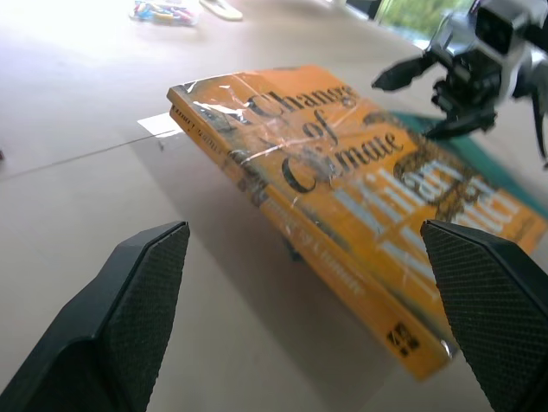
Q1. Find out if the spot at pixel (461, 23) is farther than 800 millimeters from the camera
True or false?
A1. False.

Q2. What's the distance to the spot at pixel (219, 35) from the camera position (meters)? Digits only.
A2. 0.431

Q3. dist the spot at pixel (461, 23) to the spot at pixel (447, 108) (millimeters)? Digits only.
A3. 79

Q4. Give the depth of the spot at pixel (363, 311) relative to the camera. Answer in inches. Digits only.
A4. 6.1

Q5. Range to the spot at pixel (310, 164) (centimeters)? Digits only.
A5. 20.7

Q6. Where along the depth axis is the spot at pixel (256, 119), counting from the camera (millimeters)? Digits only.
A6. 226

